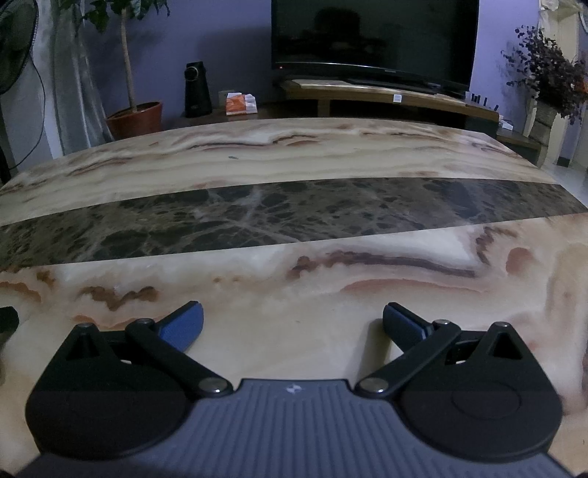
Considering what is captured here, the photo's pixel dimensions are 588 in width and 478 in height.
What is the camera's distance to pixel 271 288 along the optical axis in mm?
175

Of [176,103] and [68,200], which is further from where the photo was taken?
[176,103]

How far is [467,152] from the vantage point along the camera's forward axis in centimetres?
42.2

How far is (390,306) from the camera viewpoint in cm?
13.9

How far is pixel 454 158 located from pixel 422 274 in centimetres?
30.4

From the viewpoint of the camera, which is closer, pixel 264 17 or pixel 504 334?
pixel 504 334

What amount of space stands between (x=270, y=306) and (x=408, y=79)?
4.483 feet

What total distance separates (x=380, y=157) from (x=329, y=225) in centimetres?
18.5

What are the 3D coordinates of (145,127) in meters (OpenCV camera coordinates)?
(-0.574, -0.431, 0.885)

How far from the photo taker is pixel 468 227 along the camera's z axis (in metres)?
0.232

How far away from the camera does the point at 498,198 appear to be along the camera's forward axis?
0.284 meters

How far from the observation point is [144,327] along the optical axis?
0.080m

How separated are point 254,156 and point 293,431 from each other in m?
0.344

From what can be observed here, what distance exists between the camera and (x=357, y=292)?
0.566ft

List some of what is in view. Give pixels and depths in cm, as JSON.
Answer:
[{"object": "orange packet", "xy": [239, 103], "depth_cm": 103.0}, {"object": "plant pot", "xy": [136, 119], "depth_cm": 83.9}, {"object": "marble table", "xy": [294, 154], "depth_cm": 35.3}]

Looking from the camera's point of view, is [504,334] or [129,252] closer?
[504,334]

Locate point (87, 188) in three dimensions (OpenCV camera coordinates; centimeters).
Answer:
(-29.0, -7.2, 30.0)

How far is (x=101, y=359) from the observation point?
54 mm
